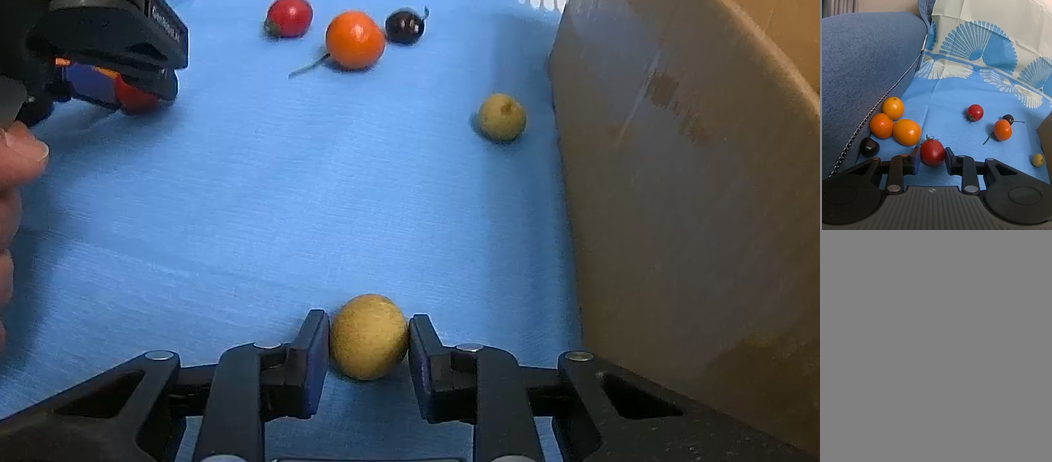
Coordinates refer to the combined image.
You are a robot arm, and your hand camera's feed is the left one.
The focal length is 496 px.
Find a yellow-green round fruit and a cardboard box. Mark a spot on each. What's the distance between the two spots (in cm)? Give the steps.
Yellow-green round fruit: at (369, 338), depth ≈ 13.2 cm
Cardboard box: at (705, 195), depth ≈ 11.7 cm
Difference in the image plane ≈ 10.4 cm
Depth difference = 13.2 - 11.7 = 1.5 cm
Total distance = √(difference in the image plane² + depth difference²) = √(10.4² + 1.5²) = 10.5 cm
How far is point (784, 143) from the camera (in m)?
0.08
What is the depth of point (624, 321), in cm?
15.5
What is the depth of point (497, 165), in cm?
25.9
